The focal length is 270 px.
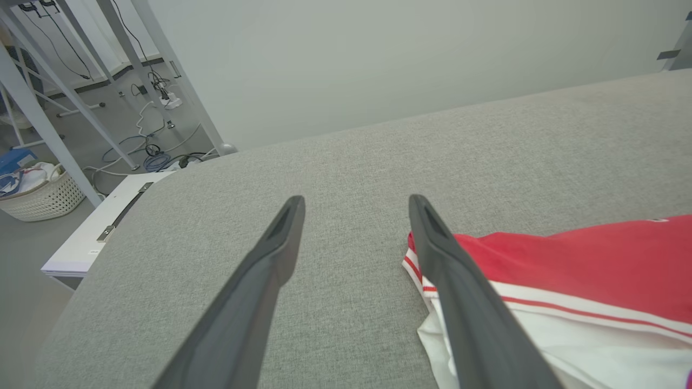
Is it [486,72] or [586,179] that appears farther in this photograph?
[486,72]

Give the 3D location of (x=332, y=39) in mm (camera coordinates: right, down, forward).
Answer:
(-28, -299, 538)

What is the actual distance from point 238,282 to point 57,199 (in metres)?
1.474

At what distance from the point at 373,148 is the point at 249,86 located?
0.385m

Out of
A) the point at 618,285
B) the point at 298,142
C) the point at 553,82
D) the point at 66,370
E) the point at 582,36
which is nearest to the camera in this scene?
the point at 618,285

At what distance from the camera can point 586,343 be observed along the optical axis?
155 mm

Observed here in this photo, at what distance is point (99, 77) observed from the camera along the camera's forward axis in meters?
2.086

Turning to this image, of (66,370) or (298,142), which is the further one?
(298,142)

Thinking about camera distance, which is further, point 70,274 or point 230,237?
point 70,274

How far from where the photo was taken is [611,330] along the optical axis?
157 millimetres

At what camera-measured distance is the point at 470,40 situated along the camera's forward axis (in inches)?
21.83

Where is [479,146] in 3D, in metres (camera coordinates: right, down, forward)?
(0.164, -0.048, 0.324)

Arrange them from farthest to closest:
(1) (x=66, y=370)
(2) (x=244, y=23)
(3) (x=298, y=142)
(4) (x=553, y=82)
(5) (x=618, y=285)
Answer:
1. (4) (x=553, y=82)
2. (2) (x=244, y=23)
3. (3) (x=298, y=142)
4. (1) (x=66, y=370)
5. (5) (x=618, y=285)

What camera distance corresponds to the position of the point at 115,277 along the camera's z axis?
0.283 meters

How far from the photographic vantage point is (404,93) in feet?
2.059

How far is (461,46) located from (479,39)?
0.039m

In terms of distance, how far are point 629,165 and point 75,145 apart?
2.383 metres

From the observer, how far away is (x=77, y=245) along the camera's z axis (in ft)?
2.014

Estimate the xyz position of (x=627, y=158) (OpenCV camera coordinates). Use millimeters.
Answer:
(301, -28, 270)

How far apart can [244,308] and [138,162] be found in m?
1.541

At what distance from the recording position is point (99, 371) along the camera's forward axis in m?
0.208

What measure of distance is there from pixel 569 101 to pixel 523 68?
277 mm

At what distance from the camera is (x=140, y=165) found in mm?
1207
